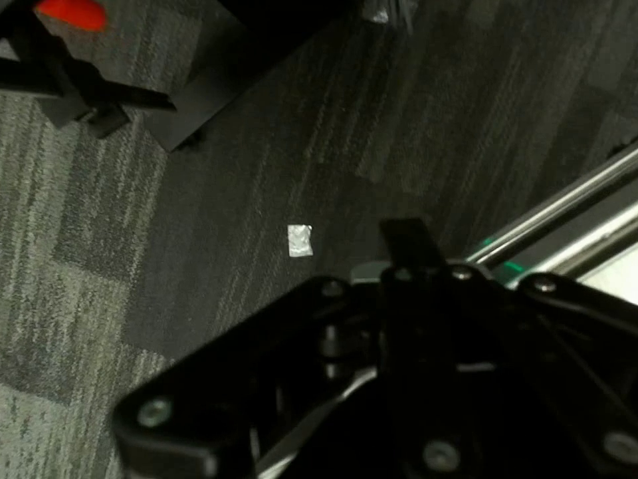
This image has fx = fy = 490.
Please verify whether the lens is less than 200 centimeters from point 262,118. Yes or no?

Yes

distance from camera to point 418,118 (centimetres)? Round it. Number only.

105

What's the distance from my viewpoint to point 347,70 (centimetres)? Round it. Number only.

104

